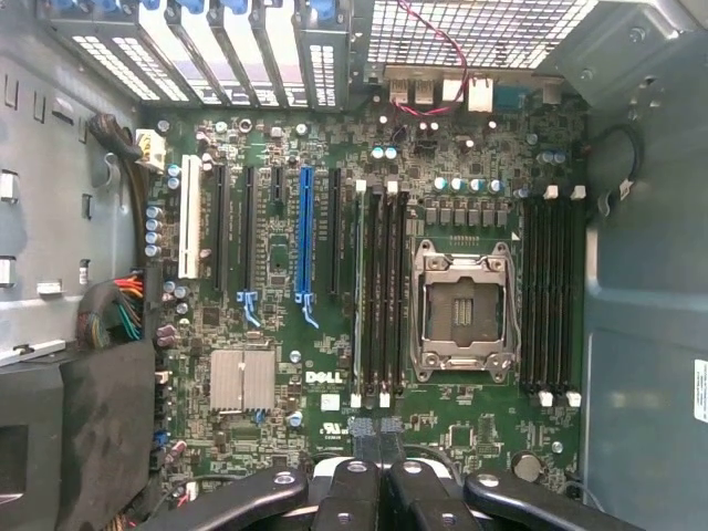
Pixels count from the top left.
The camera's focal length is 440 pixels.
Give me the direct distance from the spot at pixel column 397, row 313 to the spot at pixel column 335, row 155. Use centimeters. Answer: roughly 13 centimeters
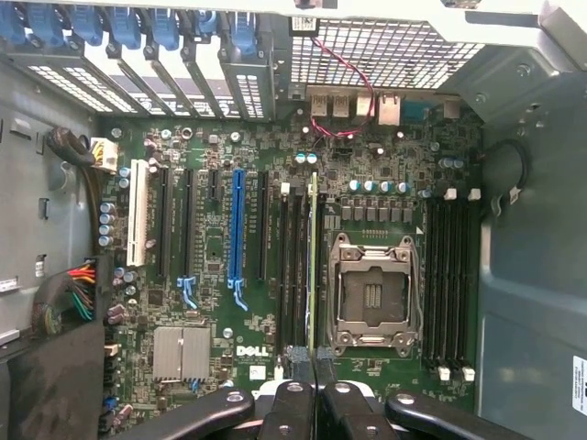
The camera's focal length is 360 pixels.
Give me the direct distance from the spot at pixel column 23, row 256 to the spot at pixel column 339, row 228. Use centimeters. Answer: roughly 22 centimeters
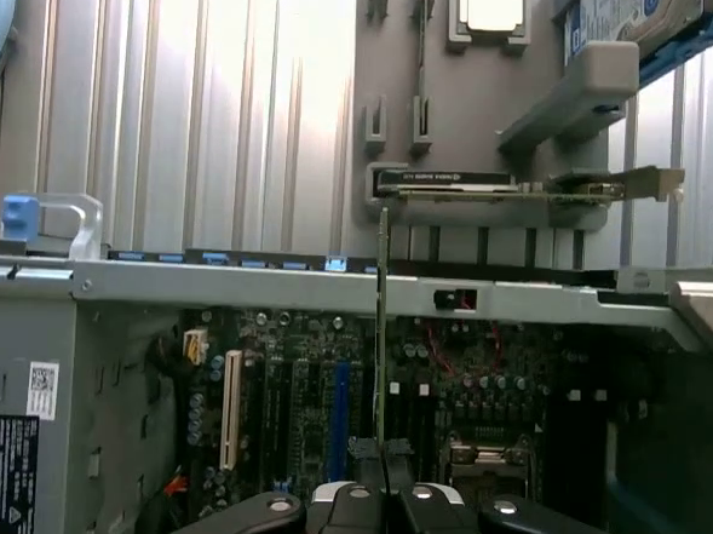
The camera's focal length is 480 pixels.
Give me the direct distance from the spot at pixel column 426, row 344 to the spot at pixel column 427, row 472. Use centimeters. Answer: roughly 10 centimeters
